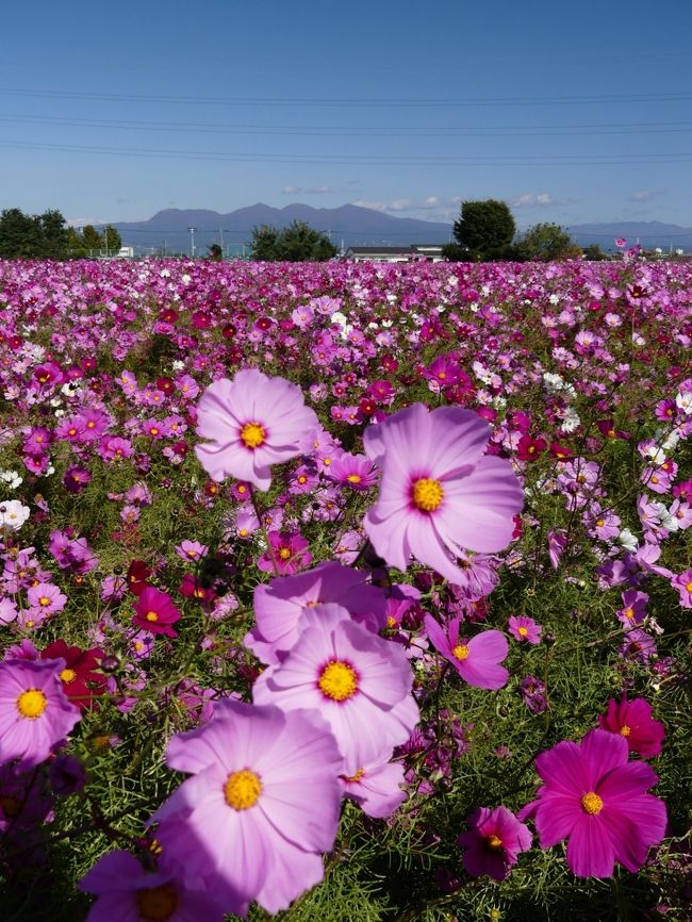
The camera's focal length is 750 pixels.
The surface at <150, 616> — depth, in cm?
The surface at <150, 616> sits about 64.1 centimeters away.
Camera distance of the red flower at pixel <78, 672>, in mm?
Maybe 619 millimeters.
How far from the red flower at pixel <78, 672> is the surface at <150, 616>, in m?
Around 0.071 meters, point to point.
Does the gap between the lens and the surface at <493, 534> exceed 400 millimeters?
yes
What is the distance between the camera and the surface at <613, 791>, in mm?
605 millimeters, roughly.
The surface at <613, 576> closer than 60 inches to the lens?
yes
